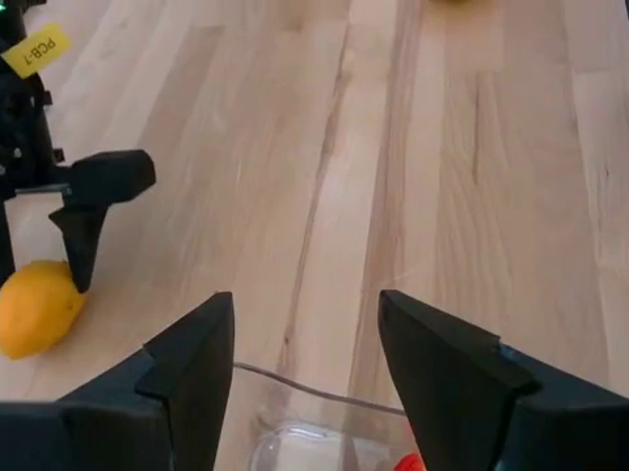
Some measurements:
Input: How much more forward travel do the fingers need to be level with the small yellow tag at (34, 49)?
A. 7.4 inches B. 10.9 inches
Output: A.
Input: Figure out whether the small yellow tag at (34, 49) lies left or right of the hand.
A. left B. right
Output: A.
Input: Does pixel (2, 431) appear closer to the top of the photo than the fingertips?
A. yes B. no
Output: B.
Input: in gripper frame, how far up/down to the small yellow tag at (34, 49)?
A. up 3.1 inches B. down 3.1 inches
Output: A.
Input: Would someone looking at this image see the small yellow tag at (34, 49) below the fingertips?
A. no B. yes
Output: A.
